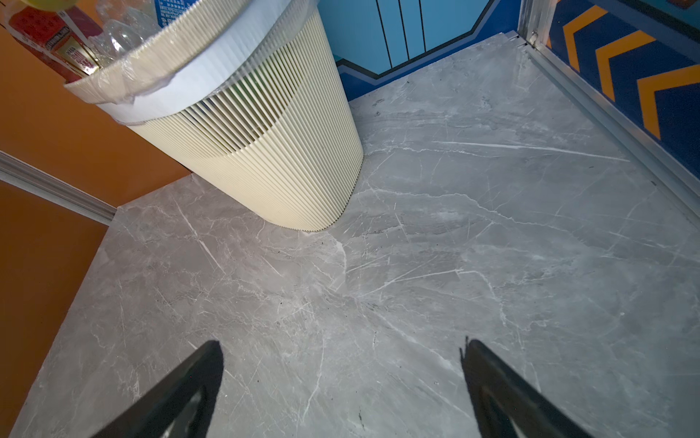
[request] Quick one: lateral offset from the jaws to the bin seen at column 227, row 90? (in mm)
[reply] For the bin seen at column 227, row 90: 95 mm to the left.
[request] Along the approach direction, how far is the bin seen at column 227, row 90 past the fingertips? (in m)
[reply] 0.170 m forward.
